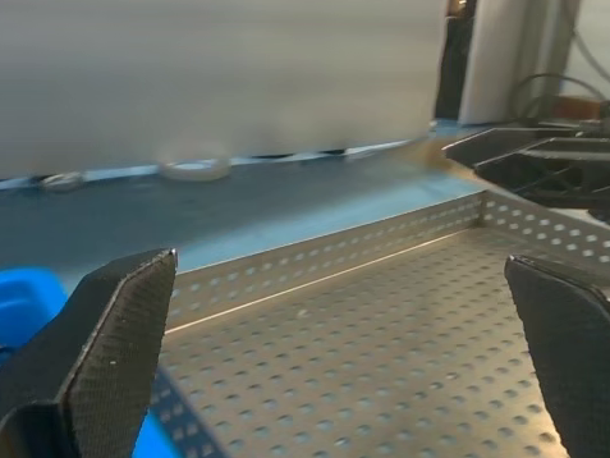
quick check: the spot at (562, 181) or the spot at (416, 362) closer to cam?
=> That's the spot at (562, 181).
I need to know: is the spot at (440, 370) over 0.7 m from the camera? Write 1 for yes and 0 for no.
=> 0
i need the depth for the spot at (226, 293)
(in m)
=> I'd estimate 0.357 m.
